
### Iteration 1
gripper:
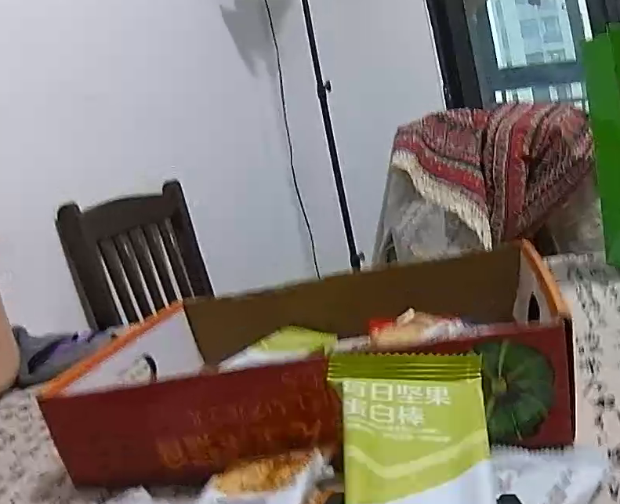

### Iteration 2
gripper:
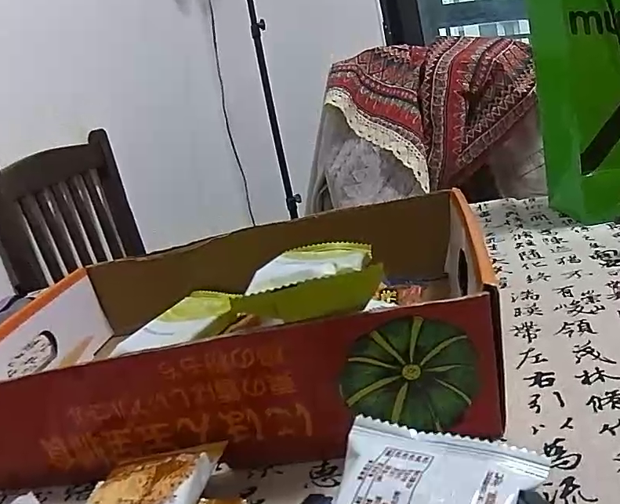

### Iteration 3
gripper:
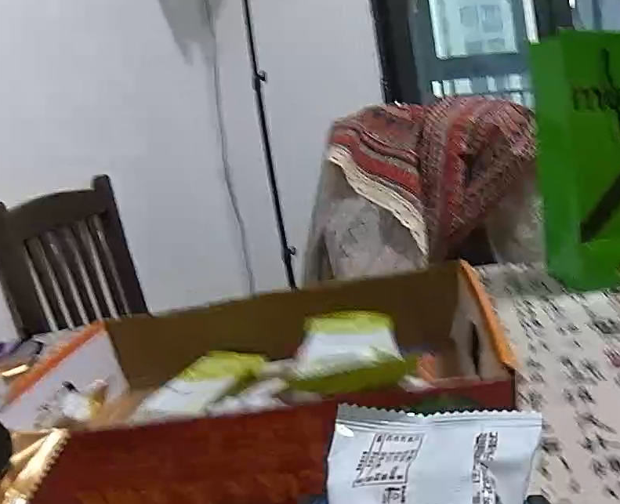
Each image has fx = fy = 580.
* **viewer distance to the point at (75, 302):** 1.13 meters.
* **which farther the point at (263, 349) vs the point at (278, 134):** The point at (278, 134).
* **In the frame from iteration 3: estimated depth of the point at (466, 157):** 1.13 meters.
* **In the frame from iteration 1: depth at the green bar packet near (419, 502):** 0.12 meters.
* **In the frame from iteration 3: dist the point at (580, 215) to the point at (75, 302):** 0.97 meters.
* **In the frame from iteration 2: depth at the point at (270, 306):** 0.23 meters.
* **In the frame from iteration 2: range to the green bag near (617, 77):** 0.47 meters.
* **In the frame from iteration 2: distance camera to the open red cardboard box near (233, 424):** 0.25 meters.
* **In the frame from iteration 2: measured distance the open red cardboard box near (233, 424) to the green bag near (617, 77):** 0.46 meters.
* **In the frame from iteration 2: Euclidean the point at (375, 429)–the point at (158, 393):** 0.14 meters.
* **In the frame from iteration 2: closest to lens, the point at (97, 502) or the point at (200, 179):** The point at (97, 502).
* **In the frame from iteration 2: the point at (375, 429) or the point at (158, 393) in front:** The point at (375, 429).
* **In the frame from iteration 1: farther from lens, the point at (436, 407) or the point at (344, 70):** The point at (344, 70).
